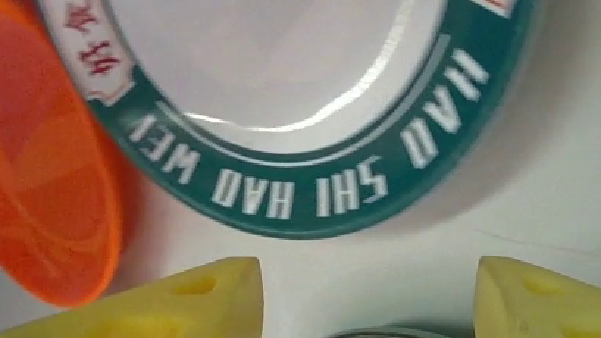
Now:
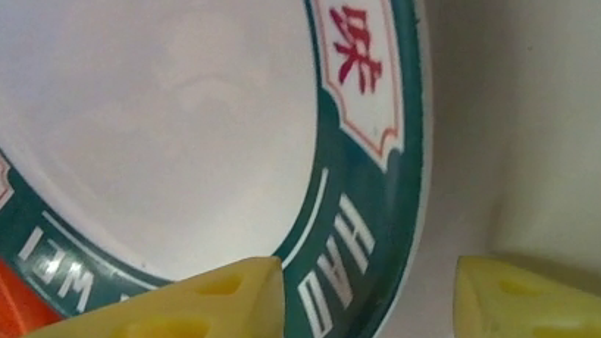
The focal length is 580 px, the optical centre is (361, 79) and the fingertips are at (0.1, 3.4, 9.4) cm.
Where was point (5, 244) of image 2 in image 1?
[117, 127]
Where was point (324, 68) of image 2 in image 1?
out of view
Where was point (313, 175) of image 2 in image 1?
[430, 43]
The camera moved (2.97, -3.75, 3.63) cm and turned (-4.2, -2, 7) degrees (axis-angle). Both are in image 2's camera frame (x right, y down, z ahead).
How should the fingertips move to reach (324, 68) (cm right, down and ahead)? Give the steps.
Same point in image 1: out of view, so can't triangulate
Depth ≈ 8.0 cm
Right of the camera = (x − centre x) × depth ÷ focal length = (324 − 361) × 8.0 ÷ 580 = -0.5 cm
Down from the camera = (y − centre y) × depth ÷ focal length = (68 − 79) × 8.0 ÷ 580 = -0.2 cm
From the fingertips = (right, down, depth) − fingertips = (-0.5, -0.2, 8.0) − (0.1, 3.4, 9.4) = (-0.6, -3.6, -1.4) cm
Between the fingers? no
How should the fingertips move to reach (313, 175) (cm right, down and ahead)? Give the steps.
Same point in image 1: (430, 43)
Lens distortion: small
Without the rotation = (430, 43) rotated by (4.2, 2, -7) degrees = (444, -10)
Shift in y = -10 − 175 = -185 px
Pixels from centre = -10 − 79 = -89 px
Depth = (focal length × move down − pixels from centre × move ahead) ÷ shift = (580 × (-3.75) − (-89) × 3.63) ÷ (-185) = (-2175 − (-323.07)) ÷ (-185) = -1851.93 ÷ (-185) = 10.0 cm
Right of the camera = (x − centre x) × depth ÷ focal length = (313 − 361) × 10.0 ÷ 580 = -0.8 cm
Down from the camera = (y − centre y) × depth ÷ focal length = (175 − 79) × 10.0 ÷ 580 = 1.7 cm
From the fingertips = (right, down, depth) − fingertips = (-0.8, 1.7, 10.0) − (0.1, 3.4, 9.4) = (-0.9, -1.7, 0.6) cm
Between the fingers? maybe
